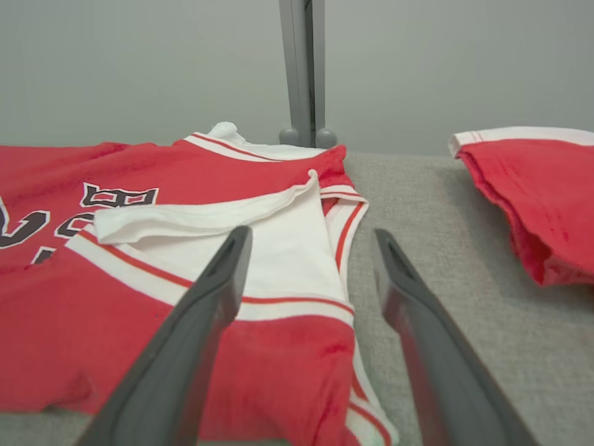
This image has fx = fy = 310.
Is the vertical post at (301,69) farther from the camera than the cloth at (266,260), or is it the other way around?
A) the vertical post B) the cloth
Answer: A) the vertical post
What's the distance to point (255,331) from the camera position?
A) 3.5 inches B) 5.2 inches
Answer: B) 5.2 inches
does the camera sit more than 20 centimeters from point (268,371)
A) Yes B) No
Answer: B) No
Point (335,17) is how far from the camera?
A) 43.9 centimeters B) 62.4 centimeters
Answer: A) 43.9 centimeters
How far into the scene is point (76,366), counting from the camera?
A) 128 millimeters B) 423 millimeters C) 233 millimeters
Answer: A) 128 millimeters
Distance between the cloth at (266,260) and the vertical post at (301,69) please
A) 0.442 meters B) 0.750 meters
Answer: A) 0.442 meters
